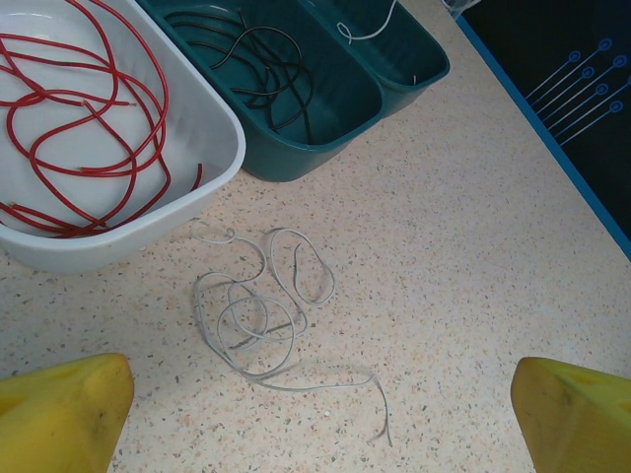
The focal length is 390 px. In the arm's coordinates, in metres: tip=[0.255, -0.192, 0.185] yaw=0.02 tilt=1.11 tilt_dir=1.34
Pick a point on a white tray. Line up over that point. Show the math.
White tray: pixel (204, 132)
Spot straight below the gripper: (190, 437)
Offset right in the picture ≈ -0.035 m, after correcting for the viewing angle (in raw pixels, the point is right of the landing spot)
Offset up in the picture ≈ 0.202 m
Picture right, in the arm's axes = (cos(yaw), sin(yaw)) = (cos(0.02), sin(0.02)) = (1.000, 0.020)
Picture up, in the arm's axes = (-sin(yaw), cos(yaw)) = (-0.020, 1.000)
Move = offset right × picture right + offset up × picture up = -0.035 × (1.000, 0.020) + 0.202 × (-0.020, 1.000) = (-0.039, 0.201) m
Target = tip + move = (0.255, -0.192) + (-0.039, 0.201) = (0.216, 0.009) m
Length of the move = √((-0.039)² + 0.201²) = 0.205 m
Already lined up (within 0.02 m)? 0.205 ≥ 0.02, so no
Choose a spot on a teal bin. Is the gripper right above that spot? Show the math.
Teal bin: pixel (345, 107)
Spot straight below the gripper: (190, 437)
Offset right in the picture ≈ 0.095 m
Offset up in the picture ≈ 0.309 m
Picture right, in the arm's axes = (cos(yaw), sin(yaw)) = (cos(0.02), sin(0.02)) = (1.000, 0.020)
Picture up, in the arm's axes = (-sin(yaw), cos(yaw)) = (-0.020, 1.000)
Move = offset right × picture right + offset up × picture up = 0.095 × (1.000, 0.020) + 0.309 × (-0.020, 1.000) = (0.089, 0.311) m
Target = tip + move = (0.255, -0.192) + (0.089, 0.311) = (0.344, 0.119) m
Length of the move = √(0.089² + 0.311²) = 0.323 m
Lined up (within 0.02 m)? 0.323 ≥ 0.02, so no
